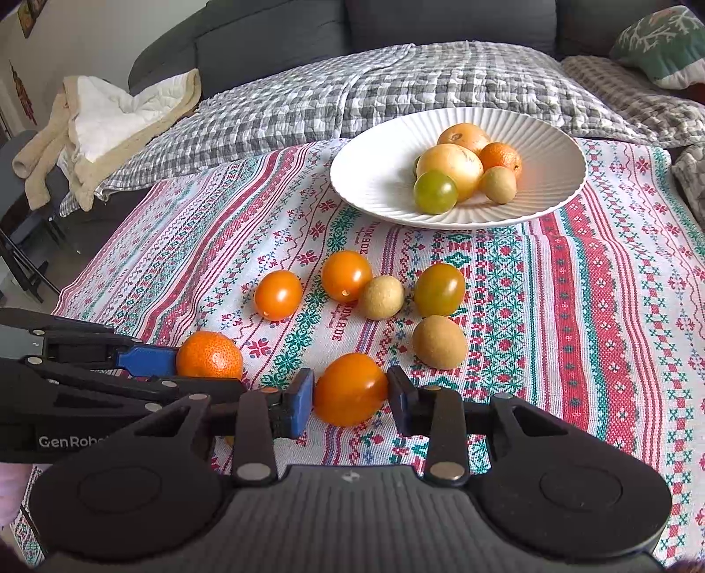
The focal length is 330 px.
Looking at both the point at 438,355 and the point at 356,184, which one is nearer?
the point at 438,355

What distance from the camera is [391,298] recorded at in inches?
7.30

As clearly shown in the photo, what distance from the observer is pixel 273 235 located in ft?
0.896

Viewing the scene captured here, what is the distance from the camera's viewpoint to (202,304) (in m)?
0.235

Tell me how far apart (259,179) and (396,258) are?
9.73 inches

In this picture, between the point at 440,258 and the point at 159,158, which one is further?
the point at 159,158

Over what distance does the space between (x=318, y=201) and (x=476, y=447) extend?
23.9 cm

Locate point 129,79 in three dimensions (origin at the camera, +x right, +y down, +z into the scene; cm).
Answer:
(-106.4, -106.1, 104.0)

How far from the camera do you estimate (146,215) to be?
1.463 ft

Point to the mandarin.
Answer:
[209, 355]

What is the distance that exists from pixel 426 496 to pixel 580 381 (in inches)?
5.06

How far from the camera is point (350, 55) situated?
2.174ft

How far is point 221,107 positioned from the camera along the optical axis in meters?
0.514

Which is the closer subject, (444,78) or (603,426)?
(603,426)

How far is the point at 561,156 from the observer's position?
20.6 cm

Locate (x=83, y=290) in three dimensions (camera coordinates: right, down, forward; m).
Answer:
(-0.385, -0.013, 0.357)

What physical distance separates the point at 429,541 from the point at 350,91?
462mm

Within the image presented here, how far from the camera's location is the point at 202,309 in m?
0.231

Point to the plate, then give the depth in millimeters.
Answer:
[375, 185], 254 millimeters
